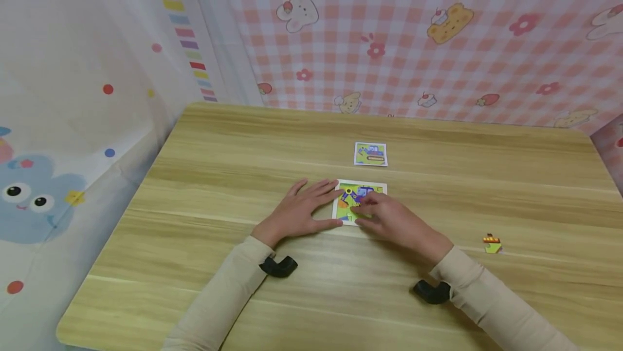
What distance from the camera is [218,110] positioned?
2.153 ft

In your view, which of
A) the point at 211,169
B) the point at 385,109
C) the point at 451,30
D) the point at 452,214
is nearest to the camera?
the point at 451,30

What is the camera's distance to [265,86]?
23.13 inches

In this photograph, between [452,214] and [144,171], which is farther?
[144,171]

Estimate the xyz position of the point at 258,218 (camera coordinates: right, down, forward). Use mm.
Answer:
(-112, 96, 488)

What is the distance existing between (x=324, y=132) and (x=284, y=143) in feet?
0.341

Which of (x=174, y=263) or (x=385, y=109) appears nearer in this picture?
(x=174, y=263)

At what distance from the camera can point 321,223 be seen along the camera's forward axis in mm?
457

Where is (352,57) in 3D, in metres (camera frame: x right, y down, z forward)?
(0.079, -0.270, 0.500)

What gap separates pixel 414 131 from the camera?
23.44 inches

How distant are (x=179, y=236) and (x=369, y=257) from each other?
367 mm

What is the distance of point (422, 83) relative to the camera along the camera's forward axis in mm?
527

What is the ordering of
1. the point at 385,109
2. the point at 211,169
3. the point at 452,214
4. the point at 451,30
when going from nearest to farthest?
the point at 451,30 → the point at 452,214 → the point at 211,169 → the point at 385,109

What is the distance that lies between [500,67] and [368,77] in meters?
0.249

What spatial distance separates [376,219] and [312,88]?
1.219 ft

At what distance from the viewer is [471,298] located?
32.5cm

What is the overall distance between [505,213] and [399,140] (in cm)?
26.7

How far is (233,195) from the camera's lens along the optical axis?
1.700 feet

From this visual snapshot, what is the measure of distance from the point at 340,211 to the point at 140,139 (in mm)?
478

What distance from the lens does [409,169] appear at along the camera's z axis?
54.1 cm

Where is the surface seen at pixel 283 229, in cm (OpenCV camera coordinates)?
(-5.3, 10.5, 42.4)

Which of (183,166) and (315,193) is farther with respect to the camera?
(183,166)

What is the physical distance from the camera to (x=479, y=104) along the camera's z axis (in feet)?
1.816
